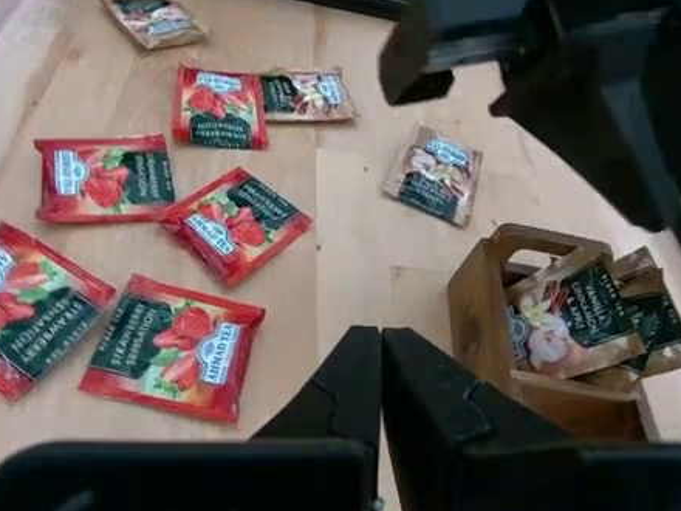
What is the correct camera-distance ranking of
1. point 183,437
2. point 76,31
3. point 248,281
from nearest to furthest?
point 183,437, point 248,281, point 76,31

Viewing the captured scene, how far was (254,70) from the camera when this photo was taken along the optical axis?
1.310 feet

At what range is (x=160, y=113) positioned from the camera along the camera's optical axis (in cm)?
34.4

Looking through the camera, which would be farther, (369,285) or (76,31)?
(76,31)

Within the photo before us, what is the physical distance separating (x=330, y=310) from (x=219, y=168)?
124 mm

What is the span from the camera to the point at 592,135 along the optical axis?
7.15 inches

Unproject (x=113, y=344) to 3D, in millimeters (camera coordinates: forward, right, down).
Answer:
(240, -111, 43)

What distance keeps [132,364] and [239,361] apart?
5.0 centimetres

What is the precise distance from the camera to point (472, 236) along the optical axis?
1.154 ft

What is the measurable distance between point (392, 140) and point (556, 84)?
0.217 m

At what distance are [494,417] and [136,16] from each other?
1.418ft

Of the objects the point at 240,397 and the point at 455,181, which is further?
the point at 455,181

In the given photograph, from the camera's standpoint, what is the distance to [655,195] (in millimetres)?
173

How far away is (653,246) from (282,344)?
310 millimetres

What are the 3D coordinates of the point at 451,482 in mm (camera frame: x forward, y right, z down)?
(62, 14, 28)

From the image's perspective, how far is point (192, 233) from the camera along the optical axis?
0.284 metres

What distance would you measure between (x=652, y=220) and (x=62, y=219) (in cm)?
27.8

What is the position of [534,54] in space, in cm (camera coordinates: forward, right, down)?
(17.3, 6.7, -6.9)

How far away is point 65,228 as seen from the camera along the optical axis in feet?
0.895

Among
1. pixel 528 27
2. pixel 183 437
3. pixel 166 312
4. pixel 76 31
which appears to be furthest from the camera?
pixel 76 31

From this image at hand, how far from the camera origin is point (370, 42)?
47.0cm

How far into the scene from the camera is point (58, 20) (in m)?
0.376
